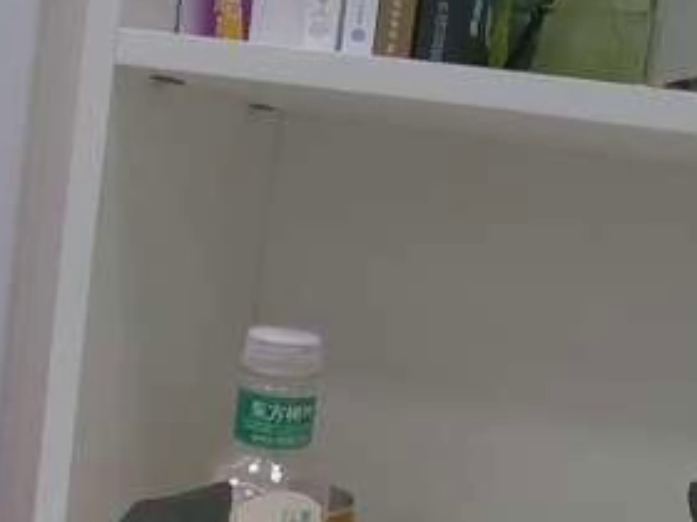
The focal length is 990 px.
(1) Say the depth of the spot at (454, 443). [cm] Number only.
Solution: 69.5
(2) If I'm looking through this camera, how far away is the spot at (638, 488), in cm? Number only.
Solution: 66.0
(3) At what distance from the camera does the spot at (506, 219) appear, in cm? Number only.
Solution: 67.6
(4) From where the camera stands, is the spot at (90, 78) or the spot at (372, 433) closer?
Solution: spot at (90, 78)
